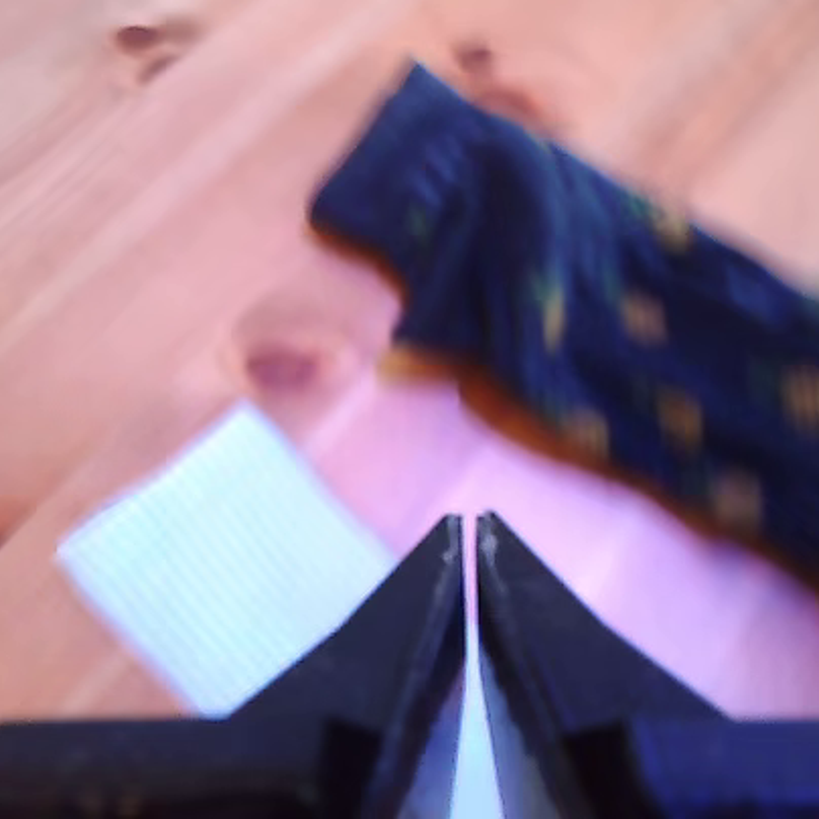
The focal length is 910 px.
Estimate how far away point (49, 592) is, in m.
0.26
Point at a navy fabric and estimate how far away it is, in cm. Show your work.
Pixel: (779, 412)
Edges: (659, 482), (774, 276)
Span in pixels = sqrt((774 - 659)^2 + (482 - 276)^2) = 236 px
Physical span ≈ 7.7 cm
Distance from the camera = focal length * physical span / span in pixels = 910 * 7.7 / 236 = 29.7 cm
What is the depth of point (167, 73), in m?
0.34
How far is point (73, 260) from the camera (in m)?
0.31
